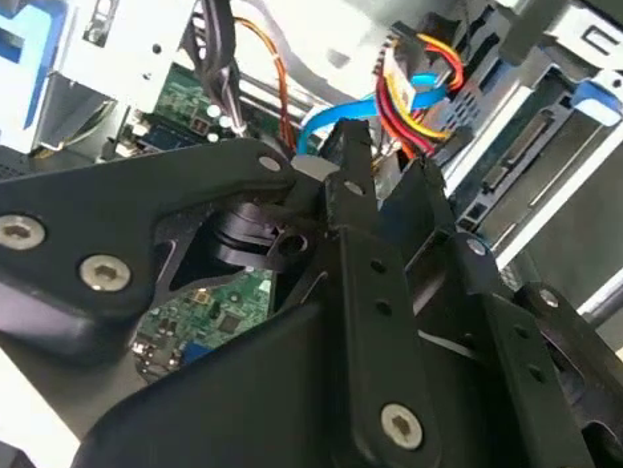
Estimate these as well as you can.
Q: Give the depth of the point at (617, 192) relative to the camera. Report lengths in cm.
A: 25.4cm
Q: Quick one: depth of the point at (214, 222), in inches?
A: 4.2in
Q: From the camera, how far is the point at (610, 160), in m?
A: 0.267m
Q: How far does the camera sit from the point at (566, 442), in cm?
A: 7.2cm
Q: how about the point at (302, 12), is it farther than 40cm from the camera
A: no
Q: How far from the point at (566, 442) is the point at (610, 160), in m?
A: 0.241m
